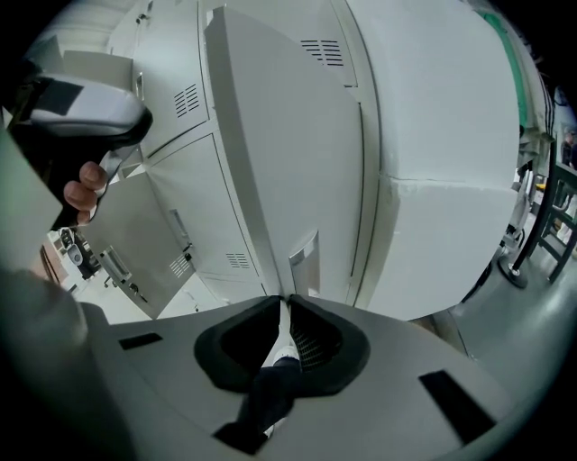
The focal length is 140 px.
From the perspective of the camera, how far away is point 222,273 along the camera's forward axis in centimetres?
44.8

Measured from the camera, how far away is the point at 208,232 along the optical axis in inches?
14.26

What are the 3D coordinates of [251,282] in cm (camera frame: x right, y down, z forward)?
(-11.9, 18.8, 44.0)

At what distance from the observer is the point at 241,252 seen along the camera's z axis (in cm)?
37.7

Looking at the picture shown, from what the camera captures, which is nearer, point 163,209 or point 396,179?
point 396,179

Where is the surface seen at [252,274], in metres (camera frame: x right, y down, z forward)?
(-0.109, 0.150, 0.417)

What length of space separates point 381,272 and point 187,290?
84.9 cm

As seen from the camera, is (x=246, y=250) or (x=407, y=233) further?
(x=246, y=250)

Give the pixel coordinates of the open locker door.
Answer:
(270, 152)

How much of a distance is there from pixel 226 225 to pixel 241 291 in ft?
0.951

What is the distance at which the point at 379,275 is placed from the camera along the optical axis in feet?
0.848

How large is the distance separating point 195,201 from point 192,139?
6.08 inches

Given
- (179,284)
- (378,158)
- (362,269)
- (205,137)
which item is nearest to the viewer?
(378,158)

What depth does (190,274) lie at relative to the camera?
0.457m

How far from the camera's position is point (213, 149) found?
0.247 meters

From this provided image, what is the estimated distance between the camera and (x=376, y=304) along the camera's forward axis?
299mm

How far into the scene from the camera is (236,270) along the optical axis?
1.385 feet

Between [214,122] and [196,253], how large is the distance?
400 millimetres
